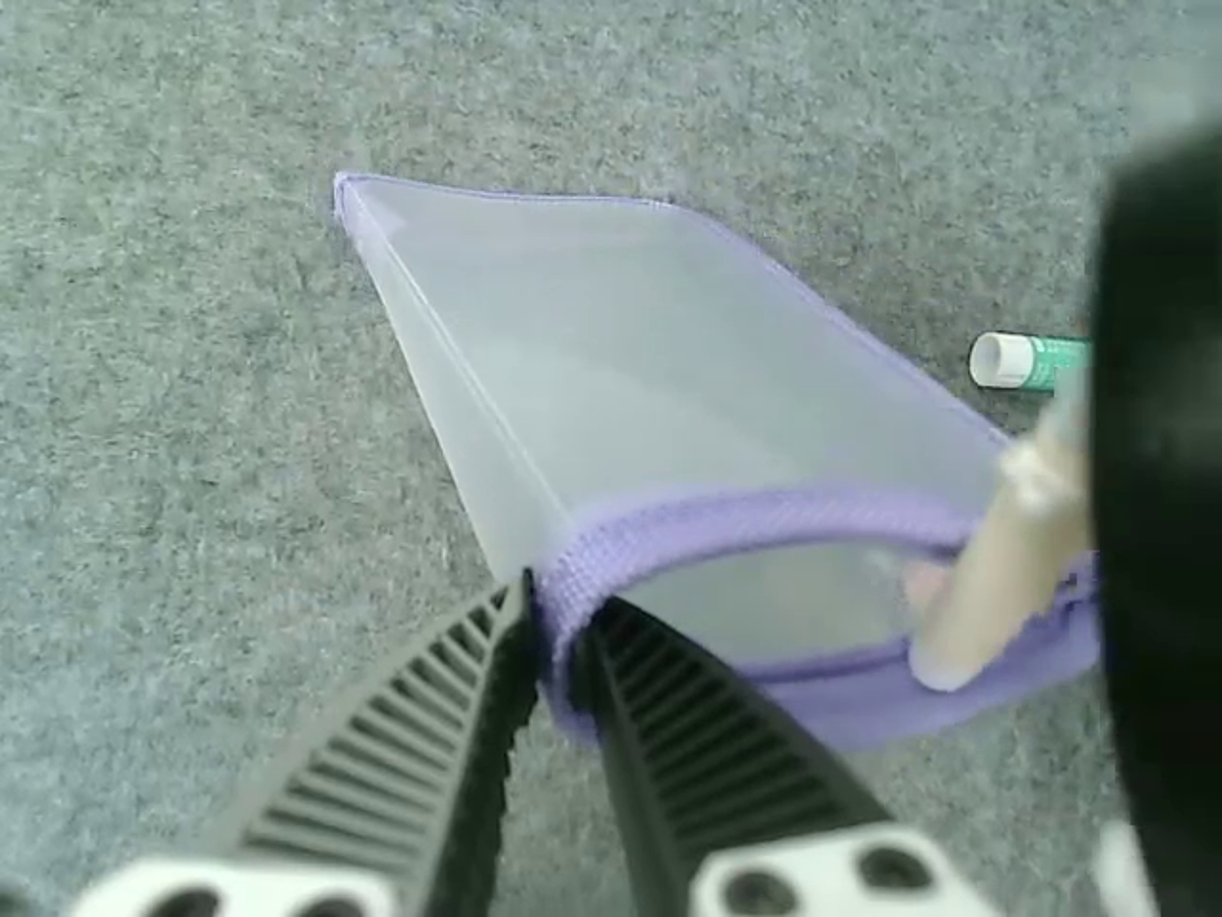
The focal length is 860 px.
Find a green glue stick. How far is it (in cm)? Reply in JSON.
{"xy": [1007, 362], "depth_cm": 31.3}
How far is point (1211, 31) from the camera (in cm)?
38.6
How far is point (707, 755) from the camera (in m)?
0.093
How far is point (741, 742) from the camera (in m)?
0.095
